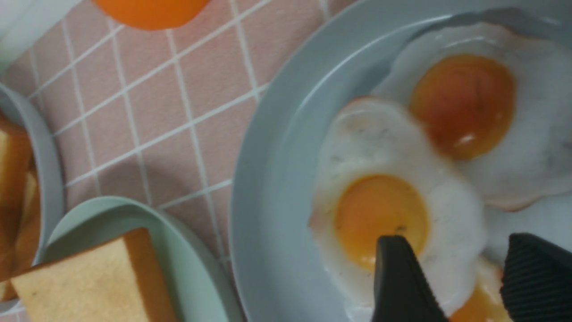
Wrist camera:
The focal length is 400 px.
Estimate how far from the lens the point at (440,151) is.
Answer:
0.152 metres
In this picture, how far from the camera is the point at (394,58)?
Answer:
0.167 metres
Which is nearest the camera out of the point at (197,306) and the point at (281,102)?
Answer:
the point at (281,102)
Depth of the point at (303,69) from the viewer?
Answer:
0.186 metres
